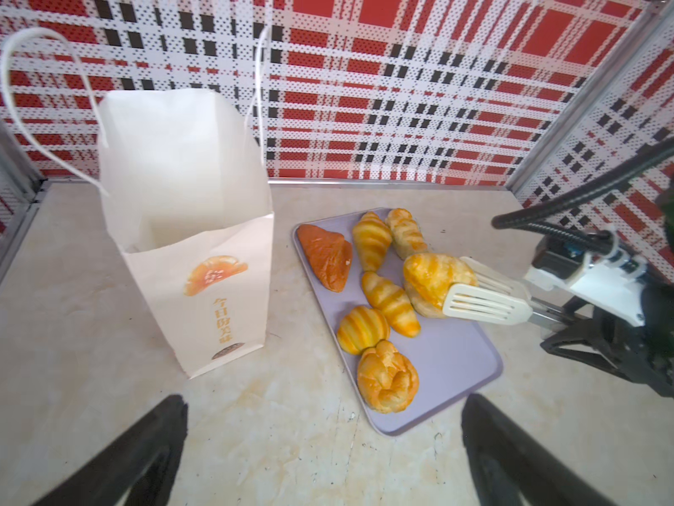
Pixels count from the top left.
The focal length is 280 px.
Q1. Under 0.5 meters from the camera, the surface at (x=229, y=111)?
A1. Yes

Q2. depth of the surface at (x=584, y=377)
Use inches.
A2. It's about 21.1 inches away.

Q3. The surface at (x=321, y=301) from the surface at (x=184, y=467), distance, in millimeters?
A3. Approximately 279 millimeters.

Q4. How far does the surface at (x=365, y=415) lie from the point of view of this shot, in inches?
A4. 16.4 inches from the camera.

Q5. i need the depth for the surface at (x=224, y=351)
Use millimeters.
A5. Close to 368 millimeters.

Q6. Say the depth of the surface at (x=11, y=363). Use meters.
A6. Around 0.349 meters.

